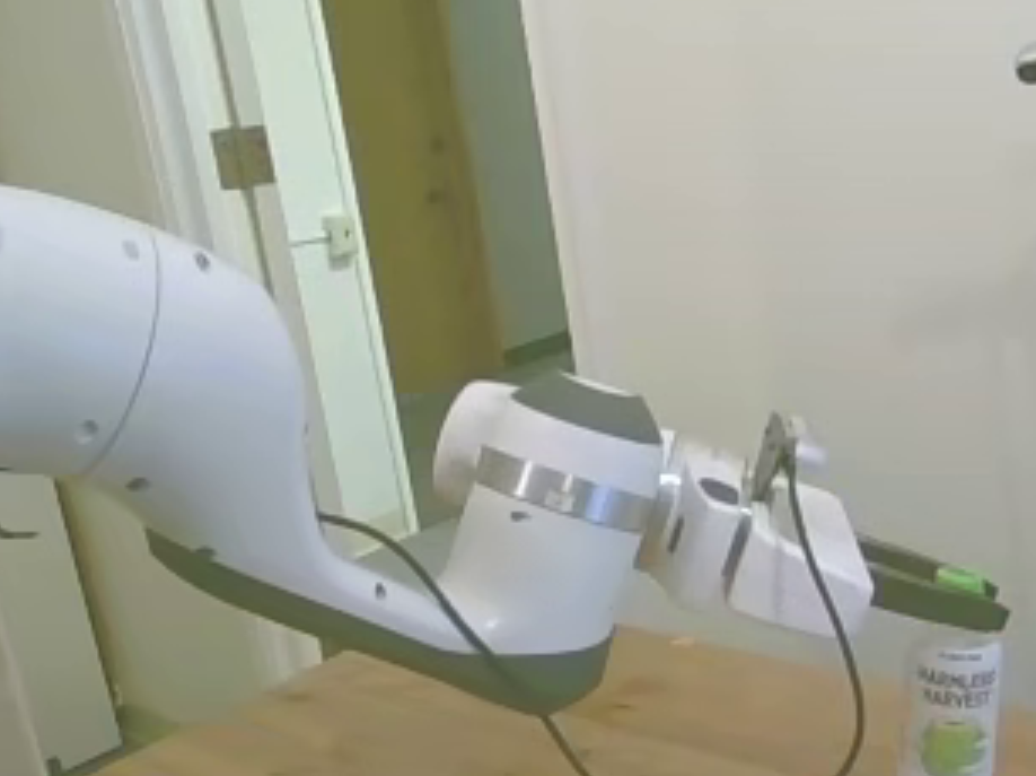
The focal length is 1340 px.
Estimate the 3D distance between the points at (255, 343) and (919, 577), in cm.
42.0
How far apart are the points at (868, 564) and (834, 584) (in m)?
0.08
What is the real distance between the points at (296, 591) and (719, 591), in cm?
24.4
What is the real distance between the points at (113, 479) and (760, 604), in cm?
33.9
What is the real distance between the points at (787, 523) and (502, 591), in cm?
20.0
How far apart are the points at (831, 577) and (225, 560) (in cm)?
31.3
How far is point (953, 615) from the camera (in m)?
0.80
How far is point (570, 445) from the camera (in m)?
0.68
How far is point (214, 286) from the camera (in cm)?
54.5
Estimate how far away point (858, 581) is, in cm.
72.5
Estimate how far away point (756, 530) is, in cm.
73.1
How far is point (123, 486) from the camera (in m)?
0.55
